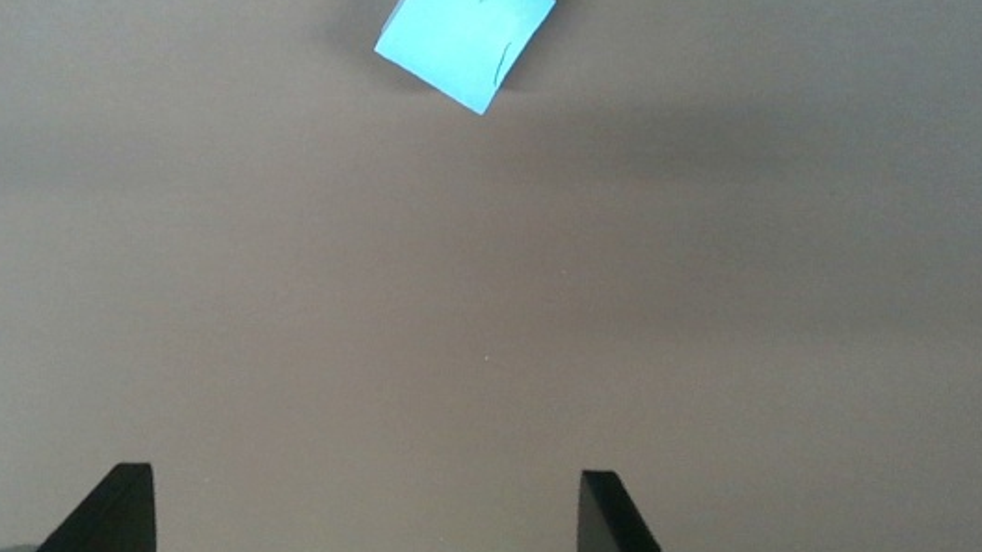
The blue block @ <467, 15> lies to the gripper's right.
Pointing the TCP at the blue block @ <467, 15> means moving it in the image up.
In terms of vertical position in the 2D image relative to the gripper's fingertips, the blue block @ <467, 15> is further up.
